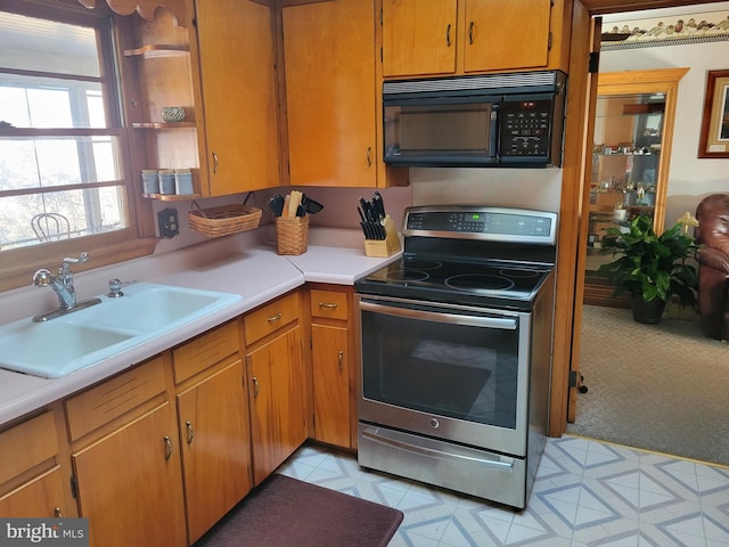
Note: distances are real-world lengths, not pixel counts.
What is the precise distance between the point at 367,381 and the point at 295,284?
512 millimetres

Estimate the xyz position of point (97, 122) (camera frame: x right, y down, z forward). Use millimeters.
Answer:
(-1028, -581, 2182)

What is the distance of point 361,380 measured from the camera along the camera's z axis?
2422mm

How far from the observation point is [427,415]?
2.29 meters

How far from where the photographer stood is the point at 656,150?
182 inches

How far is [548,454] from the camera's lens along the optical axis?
264 cm

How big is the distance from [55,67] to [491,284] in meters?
1.80

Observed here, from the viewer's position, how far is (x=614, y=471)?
8.16ft

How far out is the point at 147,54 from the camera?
2.19 m

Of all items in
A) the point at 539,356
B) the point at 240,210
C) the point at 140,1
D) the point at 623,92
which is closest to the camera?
the point at 140,1

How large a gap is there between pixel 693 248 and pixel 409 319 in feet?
10.3

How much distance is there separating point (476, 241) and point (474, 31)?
2.91ft

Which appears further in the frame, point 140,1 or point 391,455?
point 391,455

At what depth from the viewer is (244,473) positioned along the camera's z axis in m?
2.21

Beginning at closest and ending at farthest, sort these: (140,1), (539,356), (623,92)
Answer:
1. (140,1)
2. (539,356)
3. (623,92)

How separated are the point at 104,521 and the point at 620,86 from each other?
466 cm

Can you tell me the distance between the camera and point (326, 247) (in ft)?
9.75

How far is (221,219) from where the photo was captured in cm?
244

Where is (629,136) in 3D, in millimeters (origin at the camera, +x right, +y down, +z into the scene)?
(2195, -1138, 4699)

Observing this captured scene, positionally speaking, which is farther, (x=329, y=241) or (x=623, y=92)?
(x=623, y=92)

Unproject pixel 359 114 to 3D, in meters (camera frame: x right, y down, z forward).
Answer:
(-0.02, -0.71, 2.55)

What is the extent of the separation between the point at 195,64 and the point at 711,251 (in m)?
3.69

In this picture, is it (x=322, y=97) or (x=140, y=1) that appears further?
(x=322, y=97)
